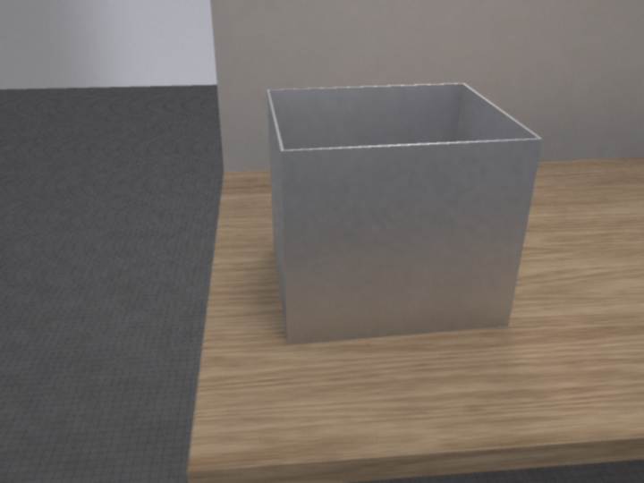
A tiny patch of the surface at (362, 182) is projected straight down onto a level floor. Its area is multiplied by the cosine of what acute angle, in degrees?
approximately 90 degrees
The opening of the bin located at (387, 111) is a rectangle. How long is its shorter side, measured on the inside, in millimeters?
approximately 198 mm
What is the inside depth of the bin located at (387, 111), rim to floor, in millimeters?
approximately 201 mm
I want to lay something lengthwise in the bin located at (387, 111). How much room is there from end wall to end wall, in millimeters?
approximately 227 mm
